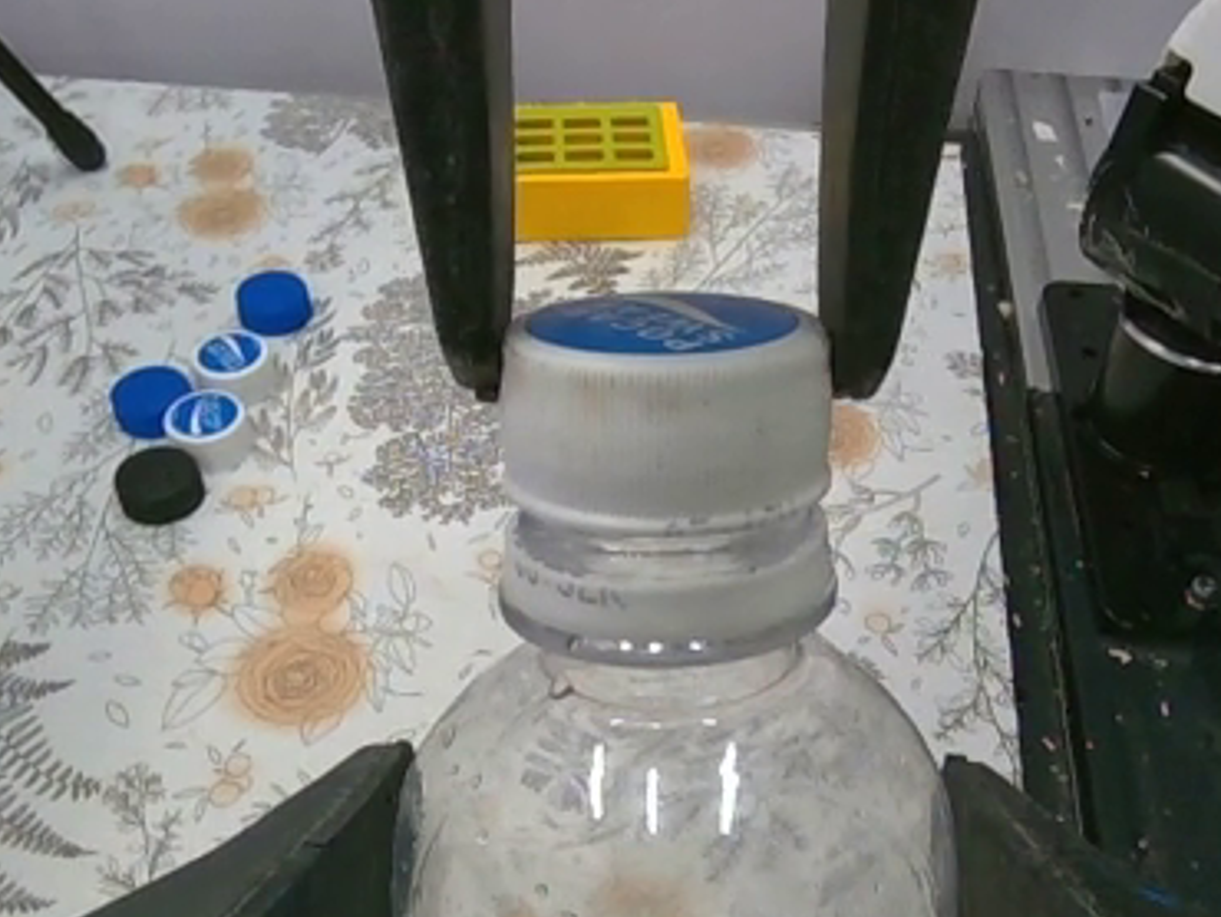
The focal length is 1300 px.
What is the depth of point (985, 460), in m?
0.504
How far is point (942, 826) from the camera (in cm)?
13.4
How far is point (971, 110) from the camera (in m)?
0.703
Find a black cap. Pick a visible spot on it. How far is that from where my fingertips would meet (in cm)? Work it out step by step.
Where the fingertips would meet: at (678, 785), depth ≈ 14.9 cm
Black cap: at (156, 483), depth ≈ 46.0 cm
Forward = object depth - fingertip depth = 46.0 - 14.9 = 31.1 cm
Right of the fingertips ≈ -18.9 cm
Down from the fingertips ≈ -7.0 cm
Total distance = √(forward² + right² + down²) = √(31.1² + (-18.9)² + (-7.0)²) = 37.1 cm
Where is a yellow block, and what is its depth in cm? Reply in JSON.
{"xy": [602, 169], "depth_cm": 57.1}
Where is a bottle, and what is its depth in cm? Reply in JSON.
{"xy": [674, 882], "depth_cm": 11.7}
